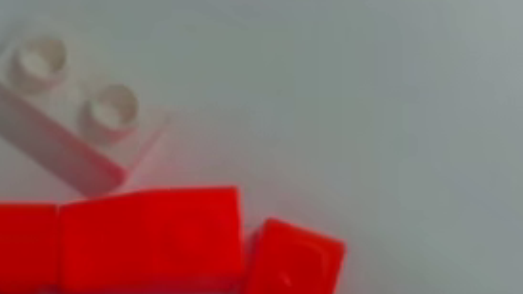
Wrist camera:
Were the wrist camera rolled upside down about its lens axis, would the red block at [296, 262] show up to the right or left of the white block at [42, 71]? -> Left.
If the red block at [296, 262] and the white block at [42, 71] got mixed up and traded places, where would the white block at [42, 71] sit relative to the red block at [296, 262] afterward, left or right? -> Right.
